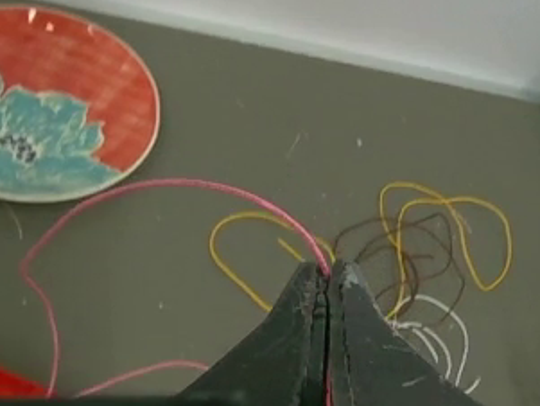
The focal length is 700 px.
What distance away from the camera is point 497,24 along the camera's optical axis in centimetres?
82.9

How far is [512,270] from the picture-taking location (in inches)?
28.95

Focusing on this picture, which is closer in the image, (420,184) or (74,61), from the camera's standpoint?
(74,61)

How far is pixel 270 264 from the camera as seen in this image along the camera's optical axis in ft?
2.129

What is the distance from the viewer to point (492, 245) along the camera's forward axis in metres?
0.746

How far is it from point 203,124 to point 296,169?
0.105 metres

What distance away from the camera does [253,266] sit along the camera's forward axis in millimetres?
643

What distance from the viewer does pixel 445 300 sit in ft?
2.258

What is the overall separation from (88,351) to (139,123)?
8.47 inches

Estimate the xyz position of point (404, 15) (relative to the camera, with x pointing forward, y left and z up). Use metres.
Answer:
(0.810, -0.159, 0.221)

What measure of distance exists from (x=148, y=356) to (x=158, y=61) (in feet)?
1.050

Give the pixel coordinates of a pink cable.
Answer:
[169,182]

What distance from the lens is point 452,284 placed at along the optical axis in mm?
702

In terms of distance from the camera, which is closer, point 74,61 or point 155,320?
point 155,320

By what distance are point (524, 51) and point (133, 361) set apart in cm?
61.7

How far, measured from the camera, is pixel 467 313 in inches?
27.07

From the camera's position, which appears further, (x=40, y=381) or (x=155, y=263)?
(x=155, y=263)

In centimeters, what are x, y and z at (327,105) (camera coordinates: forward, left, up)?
(78.5, -6.6, 11.0)
